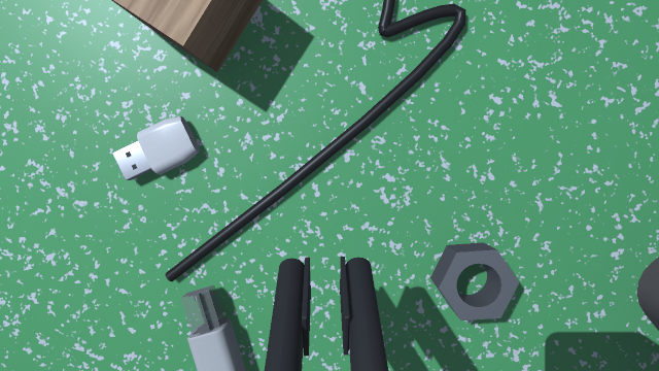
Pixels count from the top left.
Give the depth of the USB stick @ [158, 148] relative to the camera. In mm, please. 150 mm.
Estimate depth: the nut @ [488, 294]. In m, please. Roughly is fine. 0.15 m.
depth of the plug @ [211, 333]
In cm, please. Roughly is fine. 15 cm.
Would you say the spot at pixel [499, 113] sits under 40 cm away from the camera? Yes.
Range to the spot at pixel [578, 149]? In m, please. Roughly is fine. 0.15 m.
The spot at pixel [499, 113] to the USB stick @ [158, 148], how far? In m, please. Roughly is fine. 0.13 m.
